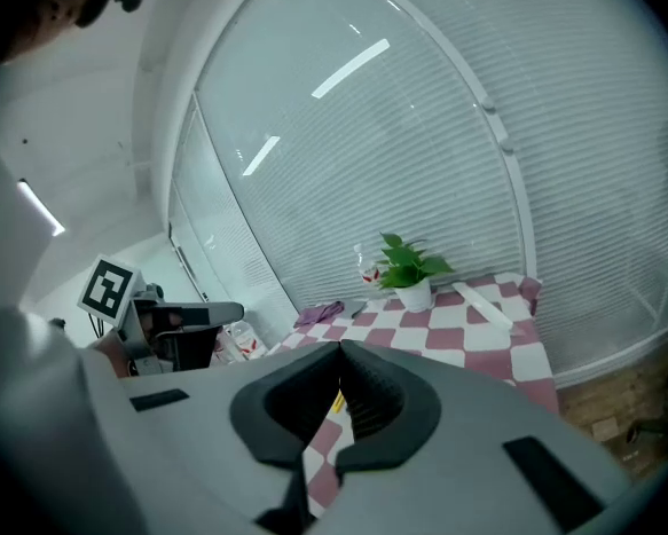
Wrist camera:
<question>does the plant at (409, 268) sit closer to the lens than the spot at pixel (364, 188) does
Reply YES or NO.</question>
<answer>YES</answer>
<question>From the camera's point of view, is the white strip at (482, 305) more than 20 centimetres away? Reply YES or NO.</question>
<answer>YES</answer>
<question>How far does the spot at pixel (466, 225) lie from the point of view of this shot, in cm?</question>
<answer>approx. 40.7 centimetres</answer>
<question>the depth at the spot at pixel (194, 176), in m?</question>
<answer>approx. 1.078 metres</answer>
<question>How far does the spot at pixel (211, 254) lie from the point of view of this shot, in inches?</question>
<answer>approx. 57.6 inches</answer>
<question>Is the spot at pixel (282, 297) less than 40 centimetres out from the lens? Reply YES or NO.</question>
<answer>NO</answer>
